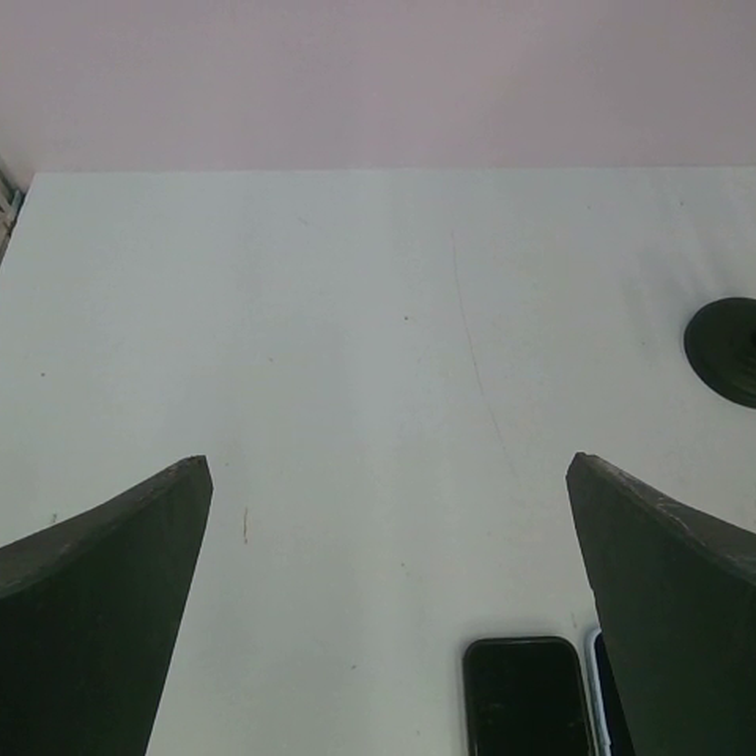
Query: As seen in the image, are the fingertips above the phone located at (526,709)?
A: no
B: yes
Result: B
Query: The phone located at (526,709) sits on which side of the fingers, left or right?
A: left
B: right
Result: B
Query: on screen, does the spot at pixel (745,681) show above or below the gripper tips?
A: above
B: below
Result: B
